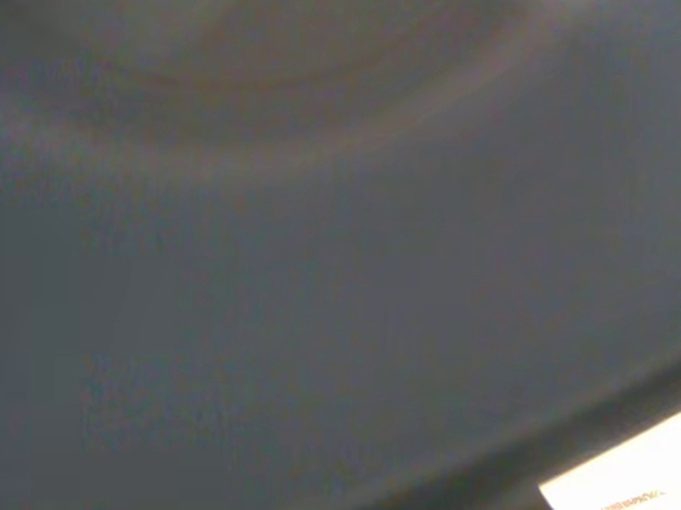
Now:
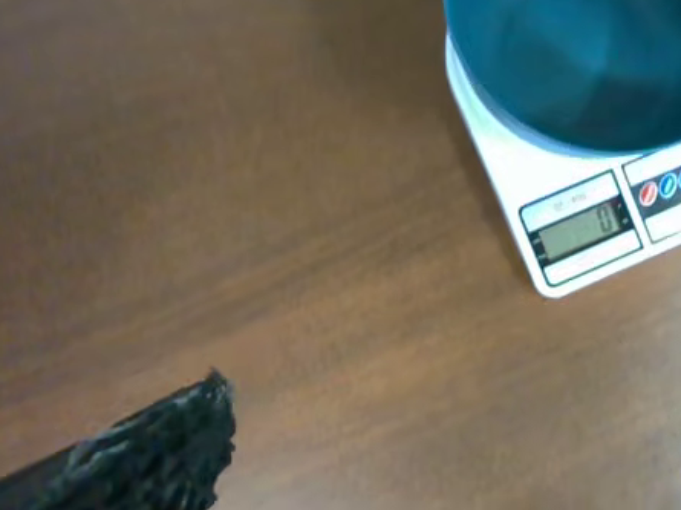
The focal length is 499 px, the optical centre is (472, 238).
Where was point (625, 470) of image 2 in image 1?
out of view
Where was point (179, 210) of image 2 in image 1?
out of view
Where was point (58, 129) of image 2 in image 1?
out of view
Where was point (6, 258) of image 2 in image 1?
out of view
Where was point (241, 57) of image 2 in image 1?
out of view
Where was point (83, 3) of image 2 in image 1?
out of view
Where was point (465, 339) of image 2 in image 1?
out of view
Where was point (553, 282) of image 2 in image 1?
out of view
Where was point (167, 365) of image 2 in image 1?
out of view
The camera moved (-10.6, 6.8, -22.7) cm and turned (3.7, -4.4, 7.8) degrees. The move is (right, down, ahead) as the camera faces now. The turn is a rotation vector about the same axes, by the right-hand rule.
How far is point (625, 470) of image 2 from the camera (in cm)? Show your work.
In image 1: out of view, so can't triangulate
Depth ≈ 32.1 cm
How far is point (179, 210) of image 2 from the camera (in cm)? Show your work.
In image 1: out of view, so can't triangulate
Depth ≈ 32.8 cm
